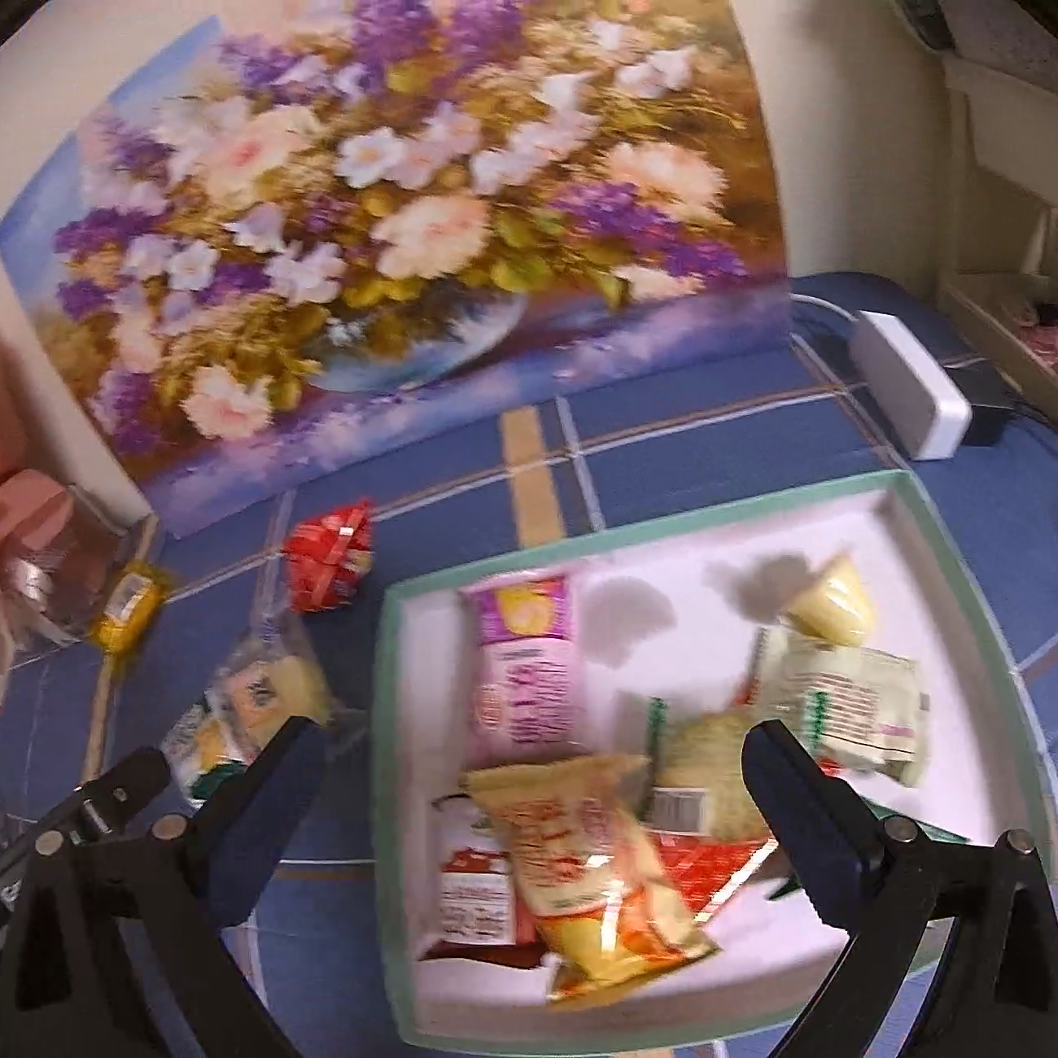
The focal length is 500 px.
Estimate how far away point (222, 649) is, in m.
0.315
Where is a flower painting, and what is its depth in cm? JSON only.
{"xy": [329, 237], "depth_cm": 25.1}
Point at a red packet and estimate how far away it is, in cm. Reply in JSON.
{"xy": [329, 553], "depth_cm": 26.6}
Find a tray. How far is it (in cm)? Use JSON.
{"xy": [700, 578], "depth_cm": 24.5}
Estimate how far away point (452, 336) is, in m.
0.314
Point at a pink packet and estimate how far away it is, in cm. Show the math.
Position in the image: (528, 714)
Opposite edges: (480, 671), (574, 662)
Size in the image = √((574 − 480)² + (671 − 662)²) = 94 px
Actual size ≈ 4.0 cm
Distance from the camera = focal length × actual size / size in the image = 500 × 4.0 / 94 = 21.3 cm
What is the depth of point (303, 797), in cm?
9.0
